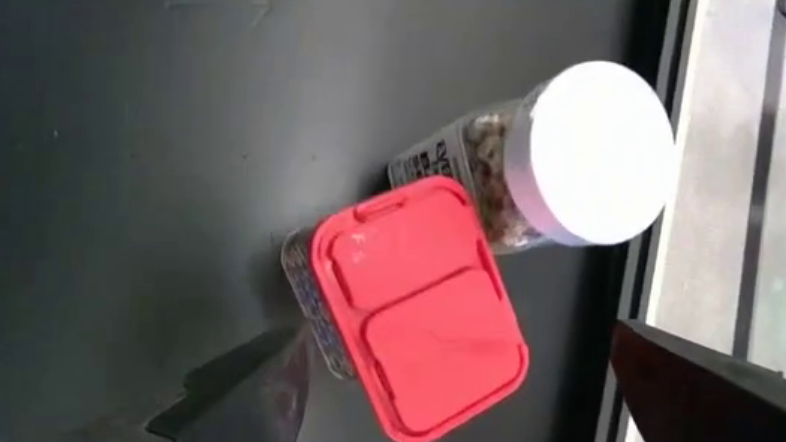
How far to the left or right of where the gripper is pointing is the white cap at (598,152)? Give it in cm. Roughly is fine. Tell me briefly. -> I'd say 3 cm to the right.
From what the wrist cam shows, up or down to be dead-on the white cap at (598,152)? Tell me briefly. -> Up.
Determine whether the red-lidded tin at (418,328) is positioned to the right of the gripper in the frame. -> Nope
